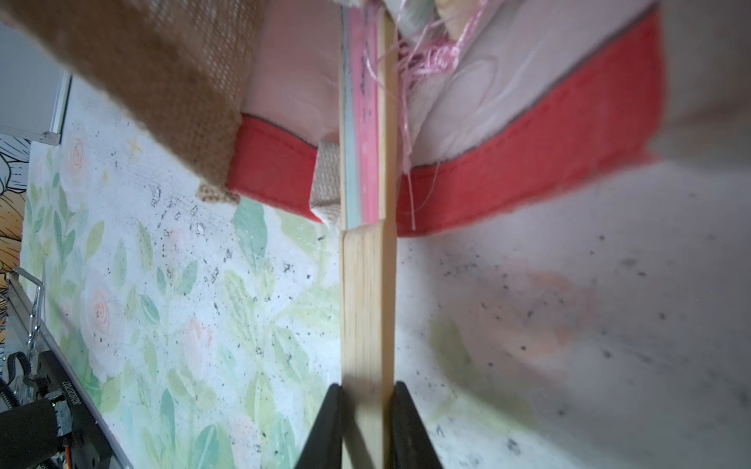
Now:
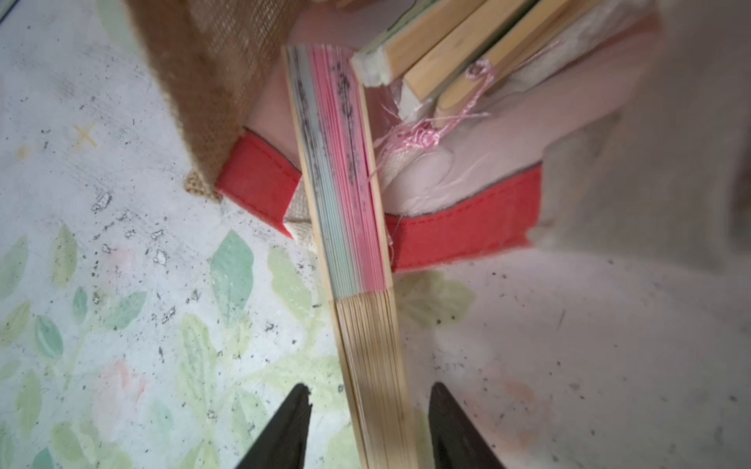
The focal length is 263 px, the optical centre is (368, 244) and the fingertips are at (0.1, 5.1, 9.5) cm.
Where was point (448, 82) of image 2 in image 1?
out of view
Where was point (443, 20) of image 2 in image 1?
out of view
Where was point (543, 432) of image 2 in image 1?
[586, 325]
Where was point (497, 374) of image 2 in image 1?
[518, 267]
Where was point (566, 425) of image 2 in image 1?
[620, 312]
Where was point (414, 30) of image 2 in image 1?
out of view
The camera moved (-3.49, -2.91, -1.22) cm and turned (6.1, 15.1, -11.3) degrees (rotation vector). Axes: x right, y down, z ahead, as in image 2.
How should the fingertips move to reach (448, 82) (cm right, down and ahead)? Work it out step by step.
Same point in image 1: out of view, so can't triangulate
Depth ≈ 9.1 cm
Right of the camera ≈ 2.8 cm
Down from the camera ≈ -5.3 cm
From the fingertips = (right, down, depth) - fingertips = (2.8, -5.3, 9.1) - (0.1, 5.1, 9.5) = (2.7, -10.4, -0.4) cm
Would the fingertips close on that exact spot? no
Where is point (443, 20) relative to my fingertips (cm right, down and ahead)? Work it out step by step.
Same point in image 1: out of view, so can't triangulate
Depth ≈ 8.5 cm
Right of the camera ≈ 2.4 cm
Down from the camera ≈ -6.7 cm
From the fingertips = (right, down, depth) - fingertips = (2.4, -6.7, 8.5) - (0.1, 5.1, 9.5) = (2.3, -11.8, -1.0) cm
Would the fingertips close on that exact spot? no
